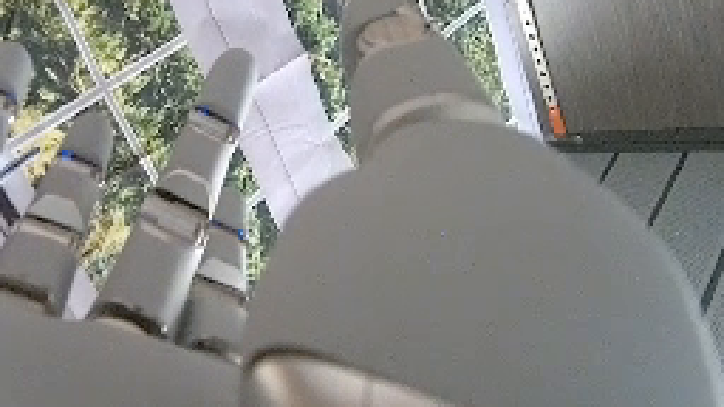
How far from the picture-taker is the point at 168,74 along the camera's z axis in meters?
0.671

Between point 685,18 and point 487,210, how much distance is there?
7.156 ft

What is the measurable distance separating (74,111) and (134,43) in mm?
98

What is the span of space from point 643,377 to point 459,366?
15mm

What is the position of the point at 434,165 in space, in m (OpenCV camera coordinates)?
(0.007, -0.004, 0.067)

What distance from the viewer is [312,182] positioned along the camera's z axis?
0.824 metres

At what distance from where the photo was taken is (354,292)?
55mm

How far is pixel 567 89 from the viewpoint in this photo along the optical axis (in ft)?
7.797

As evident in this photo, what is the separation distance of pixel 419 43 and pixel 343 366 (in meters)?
0.070

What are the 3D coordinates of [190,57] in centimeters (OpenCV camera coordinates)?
(-19.7, -15.5, 69.0)

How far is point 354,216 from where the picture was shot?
0.202 feet

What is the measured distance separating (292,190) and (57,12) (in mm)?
348

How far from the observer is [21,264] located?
0.117 m

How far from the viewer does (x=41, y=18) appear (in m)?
0.563

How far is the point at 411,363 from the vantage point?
5.1 cm

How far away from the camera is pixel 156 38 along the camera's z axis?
2.163 feet

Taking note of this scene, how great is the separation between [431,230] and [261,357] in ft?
0.061

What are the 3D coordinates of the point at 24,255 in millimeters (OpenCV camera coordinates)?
(-70, 10, 119)
